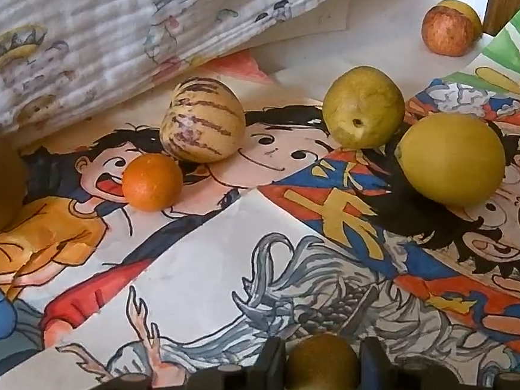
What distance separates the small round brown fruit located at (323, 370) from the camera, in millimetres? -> 140 mm
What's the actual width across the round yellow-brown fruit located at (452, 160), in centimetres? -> 5.9 cm
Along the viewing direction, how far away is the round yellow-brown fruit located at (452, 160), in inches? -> 9.2 in
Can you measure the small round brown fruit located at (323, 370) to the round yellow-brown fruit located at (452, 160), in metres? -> 0.145 m
